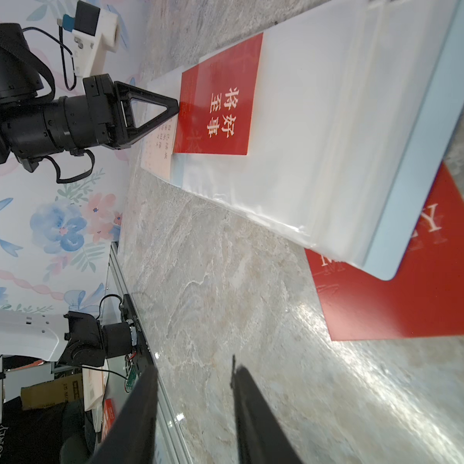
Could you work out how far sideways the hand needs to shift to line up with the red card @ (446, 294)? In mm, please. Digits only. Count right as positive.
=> 125
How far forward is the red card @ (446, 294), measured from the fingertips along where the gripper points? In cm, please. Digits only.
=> 4.4
